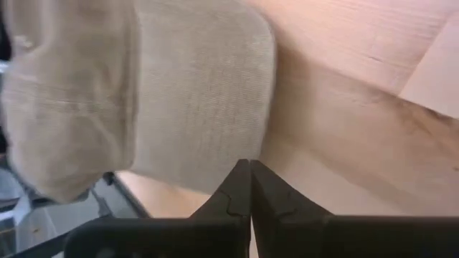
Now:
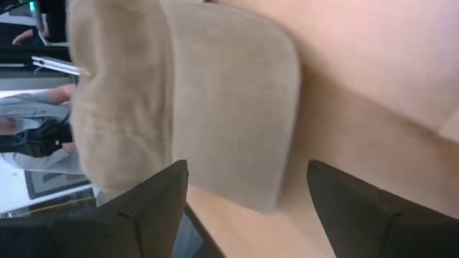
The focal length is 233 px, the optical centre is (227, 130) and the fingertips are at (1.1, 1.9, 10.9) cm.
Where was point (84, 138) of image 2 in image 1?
[21, 119]
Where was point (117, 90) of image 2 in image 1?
[70, 59]
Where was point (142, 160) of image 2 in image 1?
[98, 146]
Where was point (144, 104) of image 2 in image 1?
[104, 75]
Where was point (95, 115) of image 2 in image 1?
[37, 89]
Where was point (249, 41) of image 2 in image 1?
[223, 16]
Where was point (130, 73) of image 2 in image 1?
[87, 40]
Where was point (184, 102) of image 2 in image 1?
[151, 75]
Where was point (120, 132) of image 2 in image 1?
[72, 110]
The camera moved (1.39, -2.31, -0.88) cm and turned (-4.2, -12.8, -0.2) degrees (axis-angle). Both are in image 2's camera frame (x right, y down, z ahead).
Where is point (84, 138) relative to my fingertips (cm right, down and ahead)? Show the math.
Match in image 1: (21, 119)
Lens distortion: small
Corrected for the turn = (21, 119) rotated by (4.2, 12.8, 0.2) degrees = (99, 104)
Parallax in y = 104 - 138 = -34 px
Pixels from centre = 104 - 130 = -26 px
Depth = (focal length * move down - pixels from centre * move ahead) / parallax = (233 * (-2.31) - (-26) * (-0.88)) / (-34) = (-538.23 - 22.88) / (-34) = -561.11 / (-34) = 16.5 cm
Right of the camera = (x - centre x) * depth / focal length = (84 - 227) * 16.5 / 233 = -10.1 cm
Down from the camera = (y - centre y) * depth / focal length = (138 - 130) * 16.5 / 233 = 0.6 cm
Offset = (right, down, depth) - fingertips = (-10.1, 0.6, 16.5) - (1.1, 1.9, 10.9) = (-11.2, -1.3, 5.6) cm
Would closing now pinch that exact spot? no
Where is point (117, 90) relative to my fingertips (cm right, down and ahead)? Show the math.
Match in image 1: (70, 59)
Lens distortion: small
Corrected for the turn = (70, 59) rotated by (4.2, 12.8, 0.2) degrees = (134, 49)
Parallax in y = 49 - 90 = -41 px
Pixels from centre = 49 - 130 = -81 px
Depth = (focal length * move down - pixels from centre * move ahead) / parallax = (233 * (-2.31) - (-81) * (-0.88)) / (-41) = (-538.23 - 71.28) / (-41) = -609.51 / (-41) = 14.9 cm
Right of the camera = (x - centre x) * depth / focal length = (117 - 227) * 14.9 / 233 = -7.0 cm
Down from the camera = (y - centre y) * depth / focal length = (90 - 130) * 14.9 / 233 = -2.6 cm
Offset = (right, down, depth) - fingertips = (-7.0, -2.6, 14.9) - (1.1, 1.9, 10.9) = (-8.1, -4.5, 4.0) cm
Would closing now pinch that exact spot? no
